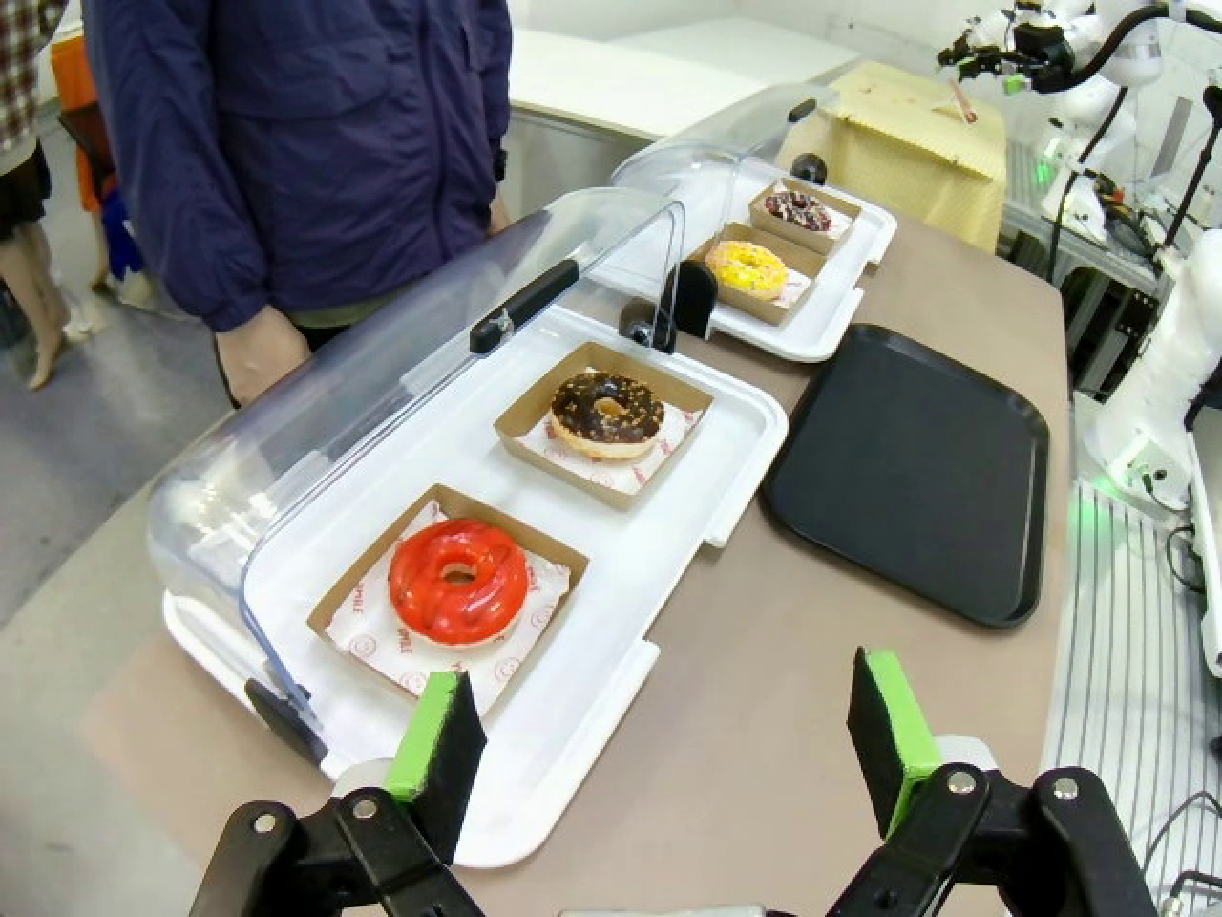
Reading the photo right to left like a line of Arabic text, do you come to the black tray near (909, 469) before or after the photo's centre?

before

To centre the black tray near (909, 469) in the frame, would a right or left pan of the camera help?

right

